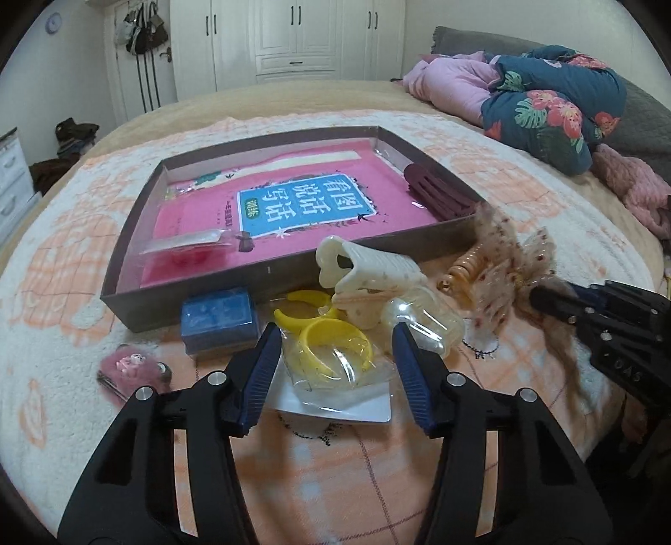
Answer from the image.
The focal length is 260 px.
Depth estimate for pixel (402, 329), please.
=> approximately 10.6 centimeters
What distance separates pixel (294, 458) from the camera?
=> approximately 9.3 centimeters
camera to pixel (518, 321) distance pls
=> approximately 14.7 centimeters
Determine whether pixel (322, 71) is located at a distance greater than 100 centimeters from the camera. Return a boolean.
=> true
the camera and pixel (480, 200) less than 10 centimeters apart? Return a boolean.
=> false
